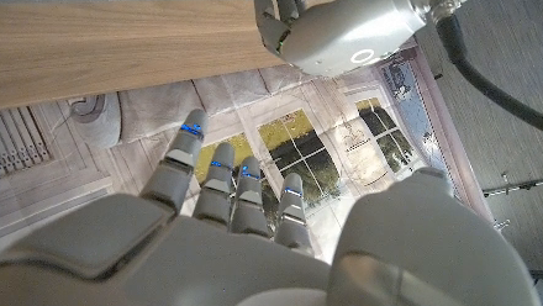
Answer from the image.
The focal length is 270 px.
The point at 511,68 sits 162cm from the camera.
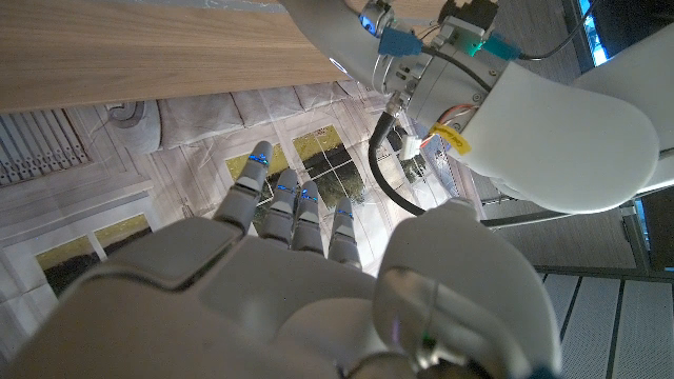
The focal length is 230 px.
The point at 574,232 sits 166cm from the camera.
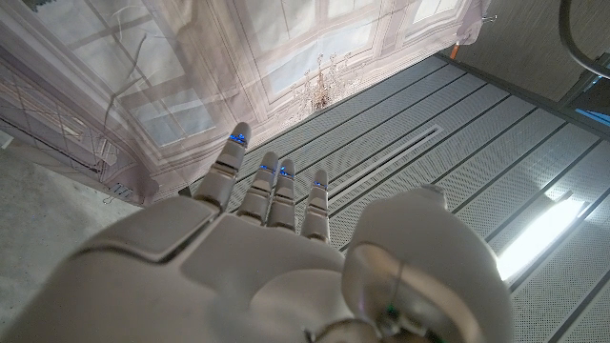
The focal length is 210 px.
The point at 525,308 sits 100cm from the camera.
